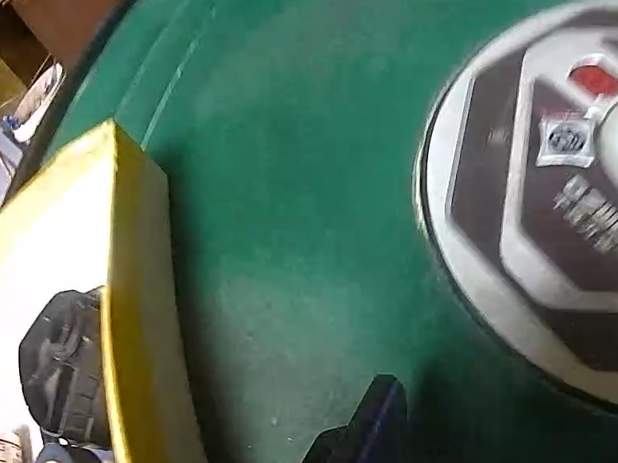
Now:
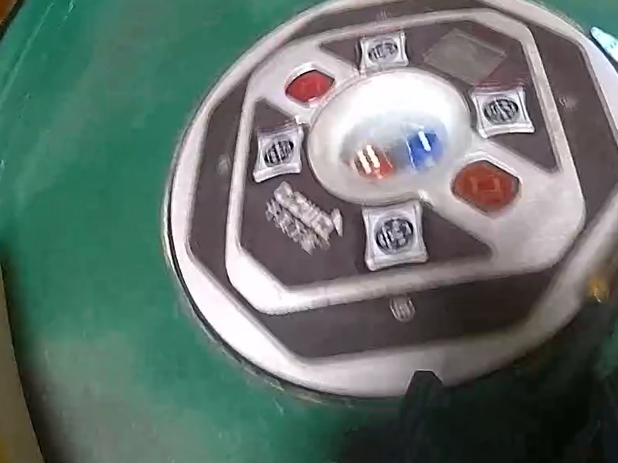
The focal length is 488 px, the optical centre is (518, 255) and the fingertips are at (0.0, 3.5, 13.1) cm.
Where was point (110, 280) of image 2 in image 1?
[331, 229]
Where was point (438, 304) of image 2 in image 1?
out of view
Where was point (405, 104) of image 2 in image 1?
out of view
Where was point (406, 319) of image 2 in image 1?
out of view
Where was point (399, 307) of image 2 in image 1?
out of view
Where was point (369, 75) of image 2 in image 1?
out of view
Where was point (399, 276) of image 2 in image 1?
out of view
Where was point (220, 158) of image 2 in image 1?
[492, 130]
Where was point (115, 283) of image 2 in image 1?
[339, 234]
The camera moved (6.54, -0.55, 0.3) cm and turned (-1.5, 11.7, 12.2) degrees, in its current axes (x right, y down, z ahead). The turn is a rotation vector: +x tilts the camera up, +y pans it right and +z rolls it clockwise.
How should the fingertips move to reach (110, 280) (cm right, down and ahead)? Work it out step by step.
In image 1: (331, 229)
Lens distortion: too large to triangulate
Estimated depth ≈ 14.6 cm
Right of the camera ≈ -16.6 cm
Down from the camera ≈ 1.0 cm
From the fingertips = (right, down, depth) − fingertips = (-16.6, 1.0, 14.6) − (0.0, 3.5, 13.1) = (-16.6, -2.5, 1.5) cm
Between the fingers? no
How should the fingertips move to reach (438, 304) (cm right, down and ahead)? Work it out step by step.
In image 1: out of view, so can't triangulate
Estimated depth ≈ 15.0 cm
Right of the camera = (x − centre x) × depth / focal length = (438 − 518) × 15.0 / 488 = -2.5 cm
Down from the camera = (y − centre y) × depth / focal length = (304 − 255) × 15.0 / 488 = 1.5 cm
From the fingertips = (right, down, depth) − fingertips = (-2.5, 1.5, 15.0) − (0.0, 3.5, 13.1) = (-2.5, -2.0, 1.9) cm
Between the fingers? no
